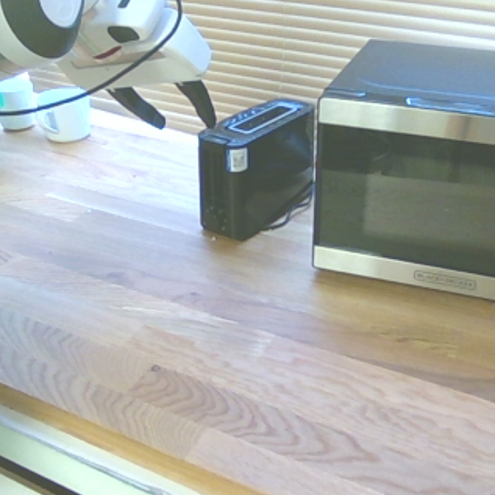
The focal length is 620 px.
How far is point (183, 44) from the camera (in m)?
0.647
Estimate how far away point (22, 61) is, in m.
0.545
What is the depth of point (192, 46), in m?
0.657
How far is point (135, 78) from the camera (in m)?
0.720
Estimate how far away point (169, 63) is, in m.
0.675
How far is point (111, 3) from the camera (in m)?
0.626
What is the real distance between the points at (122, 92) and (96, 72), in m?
0.046
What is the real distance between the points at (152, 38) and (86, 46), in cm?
7.3
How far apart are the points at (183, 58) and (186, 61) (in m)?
0.005
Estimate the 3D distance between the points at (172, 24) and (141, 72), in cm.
8.8
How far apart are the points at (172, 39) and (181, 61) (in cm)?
3.3
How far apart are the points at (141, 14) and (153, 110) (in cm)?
20.6
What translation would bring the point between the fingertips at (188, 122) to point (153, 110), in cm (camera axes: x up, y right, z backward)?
1.6, -4.5, 0.0
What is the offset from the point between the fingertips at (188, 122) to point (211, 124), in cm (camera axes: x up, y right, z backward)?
-0.8, 3.5, 3.3
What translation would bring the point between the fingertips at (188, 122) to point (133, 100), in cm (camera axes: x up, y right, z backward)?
2.2, -6.4, 3.3
